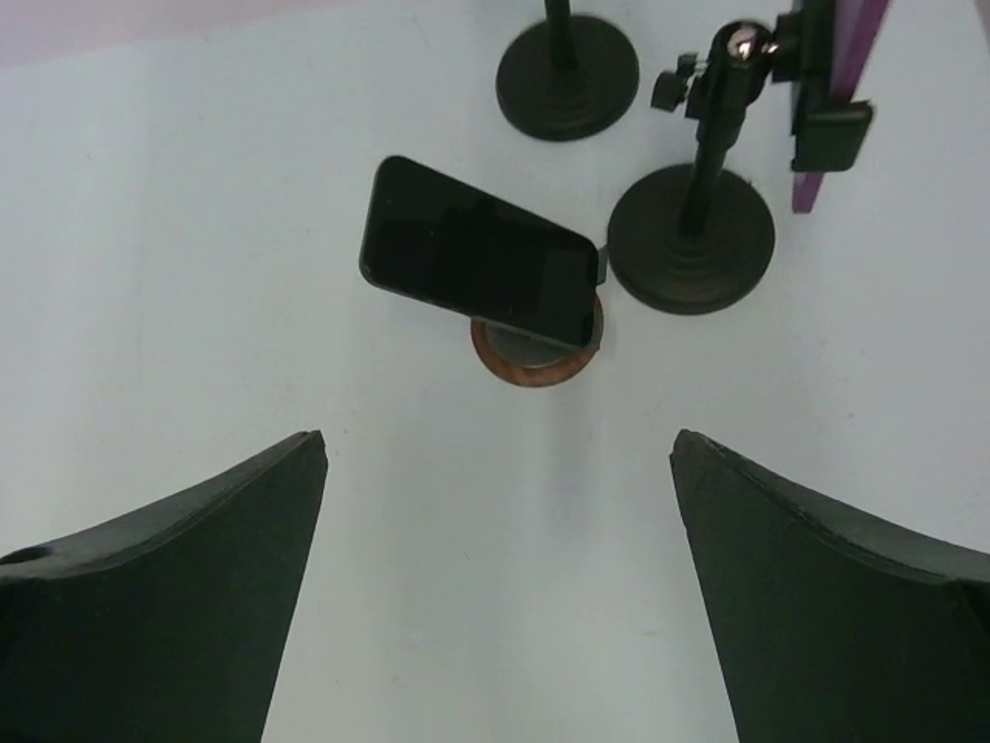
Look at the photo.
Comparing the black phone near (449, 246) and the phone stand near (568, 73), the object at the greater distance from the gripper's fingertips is the phone stand.
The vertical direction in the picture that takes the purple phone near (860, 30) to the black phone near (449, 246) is down.
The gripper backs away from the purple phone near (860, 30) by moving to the left.
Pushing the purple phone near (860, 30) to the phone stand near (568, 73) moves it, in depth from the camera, farther
